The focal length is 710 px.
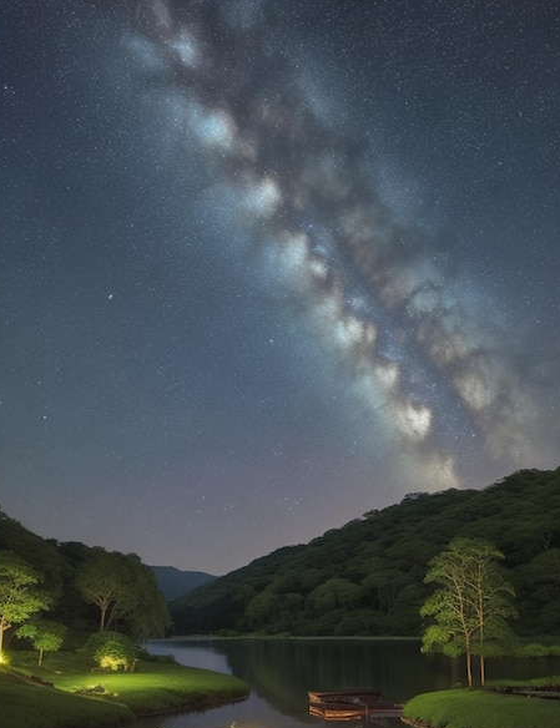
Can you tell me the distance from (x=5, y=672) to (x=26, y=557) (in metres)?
23.7

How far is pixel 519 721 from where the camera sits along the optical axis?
33803mm

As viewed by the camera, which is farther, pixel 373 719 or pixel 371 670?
pixel 371 670

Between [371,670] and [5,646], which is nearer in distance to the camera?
[5,646]

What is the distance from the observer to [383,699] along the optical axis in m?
54.5

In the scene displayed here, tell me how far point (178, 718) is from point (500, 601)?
22.5 metres

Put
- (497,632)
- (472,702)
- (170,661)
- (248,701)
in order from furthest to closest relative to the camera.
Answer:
(170,661) → (248,701) → (497,632) → (472,702)

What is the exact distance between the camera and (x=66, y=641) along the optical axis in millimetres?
68750

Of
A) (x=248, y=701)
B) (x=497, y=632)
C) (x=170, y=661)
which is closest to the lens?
(x=497, y=632)

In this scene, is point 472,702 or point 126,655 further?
point 126,655

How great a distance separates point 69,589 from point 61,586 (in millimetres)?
7265

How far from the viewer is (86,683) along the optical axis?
5056cm

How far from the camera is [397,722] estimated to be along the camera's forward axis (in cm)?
4381

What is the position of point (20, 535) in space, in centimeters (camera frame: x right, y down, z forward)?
(-2610, 1733, 7167)

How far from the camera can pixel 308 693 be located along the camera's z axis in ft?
185

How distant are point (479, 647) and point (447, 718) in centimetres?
810

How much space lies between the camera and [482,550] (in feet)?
157

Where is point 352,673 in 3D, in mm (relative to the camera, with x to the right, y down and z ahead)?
(7598, 32600, 74364)

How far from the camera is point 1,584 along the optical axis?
2217 inches

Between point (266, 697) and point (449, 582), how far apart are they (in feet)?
64.5

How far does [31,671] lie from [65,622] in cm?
2415

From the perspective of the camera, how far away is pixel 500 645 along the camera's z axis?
48915 millimetres

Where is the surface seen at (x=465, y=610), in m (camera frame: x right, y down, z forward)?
(13.13, 17.45, 50.01)
